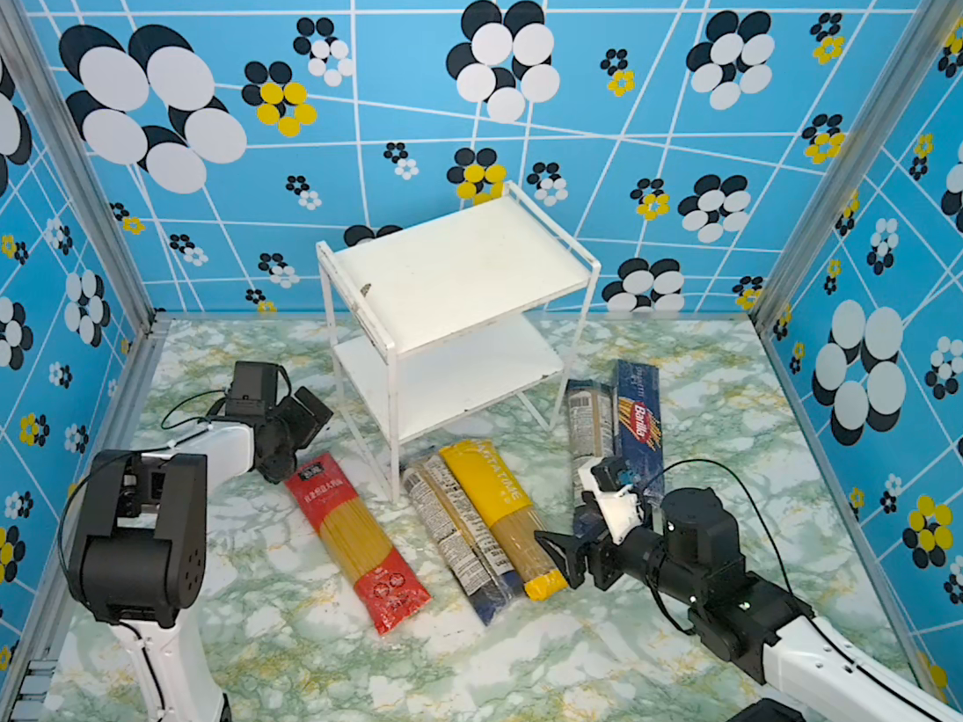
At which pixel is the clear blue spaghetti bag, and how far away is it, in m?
(440, 503), 0.942 m
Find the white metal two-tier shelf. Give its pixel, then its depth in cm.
(438, 318), 76.6 cm
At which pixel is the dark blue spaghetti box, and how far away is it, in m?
(631, 380), 1.083 m
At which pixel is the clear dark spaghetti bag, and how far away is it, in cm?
(591, 405), 105.5 cm
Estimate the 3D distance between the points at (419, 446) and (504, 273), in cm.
35.3
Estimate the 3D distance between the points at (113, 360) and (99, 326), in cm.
7.5
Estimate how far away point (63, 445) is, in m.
1.02
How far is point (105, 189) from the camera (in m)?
1.05
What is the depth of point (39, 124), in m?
0.93
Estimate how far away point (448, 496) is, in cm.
95.0
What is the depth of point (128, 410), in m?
1.12
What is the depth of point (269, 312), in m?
1.28
